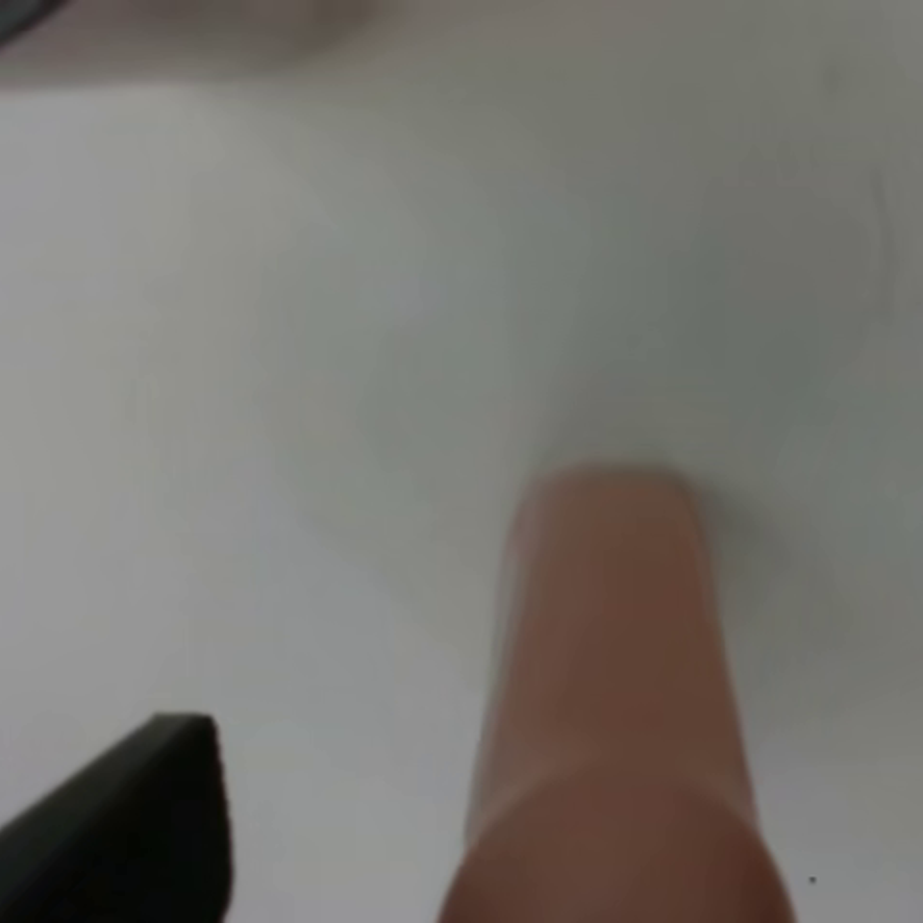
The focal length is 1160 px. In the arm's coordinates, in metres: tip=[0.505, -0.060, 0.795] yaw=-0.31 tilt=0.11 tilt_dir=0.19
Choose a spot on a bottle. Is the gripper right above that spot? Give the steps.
Bottle: at (112, 47)
Spot straight below the gripper: (594, 546)
Offset right in the image: about -0.061 m
Offset up in the image: about 0.071 m
Image right, in the arm's axes = (cos(yaw), sin(yaw)) = (cos(-0.31), sin(-0.31)) = (0.952, -0.305)
Image up, in the arm's axes = (-sin(yaw), cos(yaw)) = (0.305, 0.952)
Move = offset right * image right + offset up * image up = -0.061 * (0.952, -0.305) + 0.071 * (0.305, 0.952) = (-0.036, 0.086) m
New position = tip + move = (0.505, -0.060) + (-0.036, 0.086) = (0.469, 0.026) m
Distance to move = sqrt((-0.036)^2 + 0.086^2) = 0.093 m
Lined up (within 0.02 m)? 0.093 >= 0.02, so no
